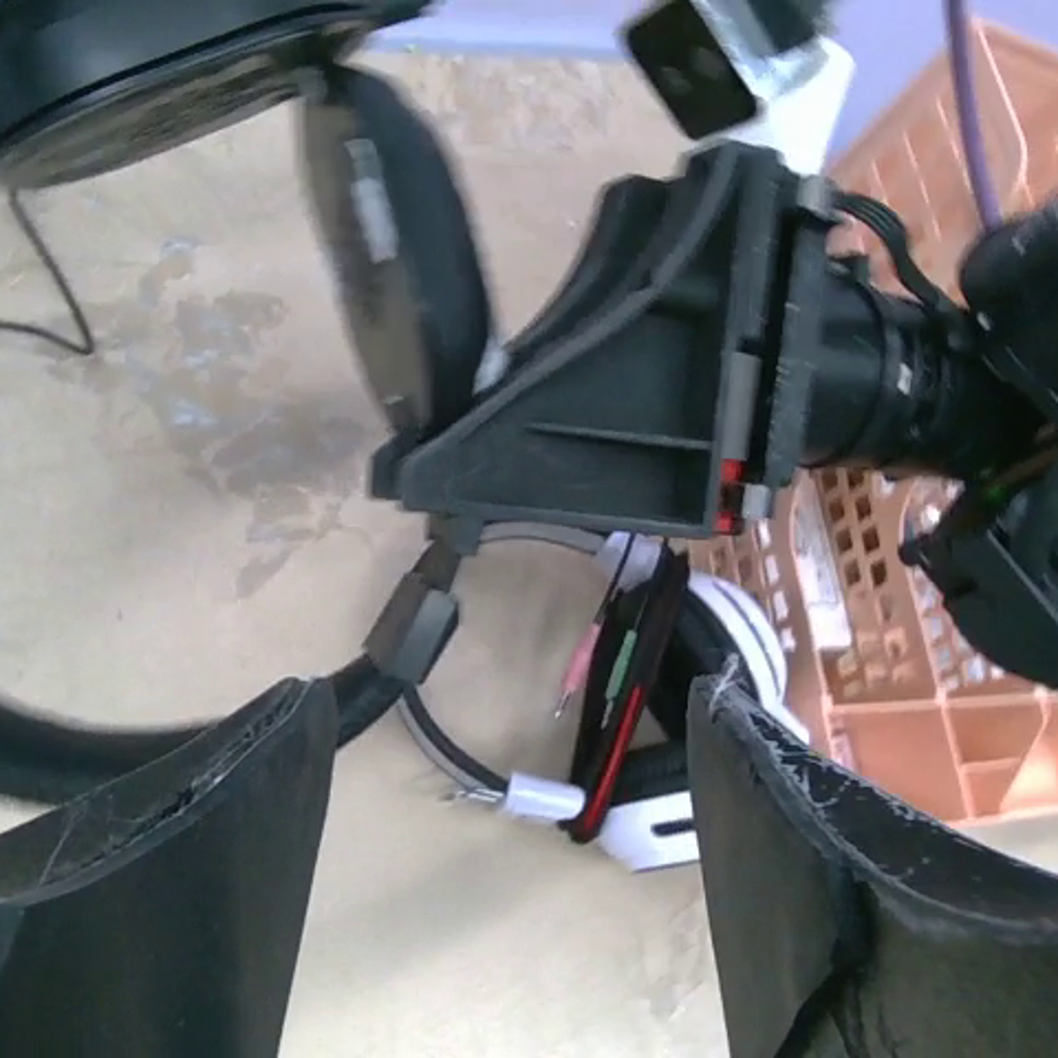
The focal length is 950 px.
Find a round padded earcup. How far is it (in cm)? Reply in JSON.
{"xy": [378, 175], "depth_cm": 19.9}
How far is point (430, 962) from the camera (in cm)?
42.9
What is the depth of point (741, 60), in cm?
25.7
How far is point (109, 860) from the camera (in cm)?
7.5
